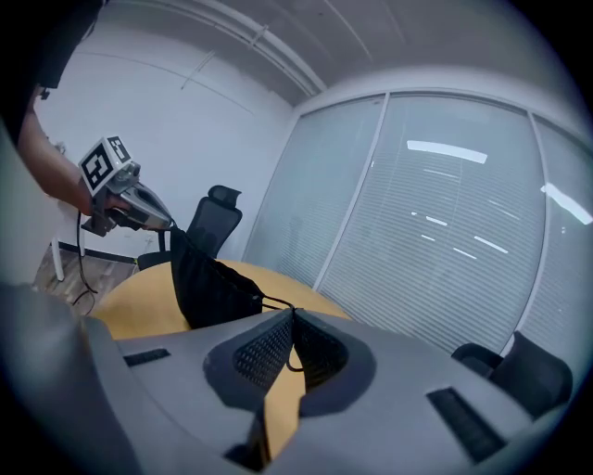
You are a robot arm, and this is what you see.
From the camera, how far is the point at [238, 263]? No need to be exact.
about 31 in
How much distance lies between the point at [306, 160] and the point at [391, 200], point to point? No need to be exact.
about 34 in
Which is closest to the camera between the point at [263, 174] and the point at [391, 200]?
the point at [391, 200]
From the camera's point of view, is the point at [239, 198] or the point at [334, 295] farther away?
the point at [239, 198]
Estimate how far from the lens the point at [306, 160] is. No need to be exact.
about 47 in
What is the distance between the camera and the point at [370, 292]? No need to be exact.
about 26 in
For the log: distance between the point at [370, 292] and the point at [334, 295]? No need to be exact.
about 9 in
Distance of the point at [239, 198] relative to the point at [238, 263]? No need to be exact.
about 37 in
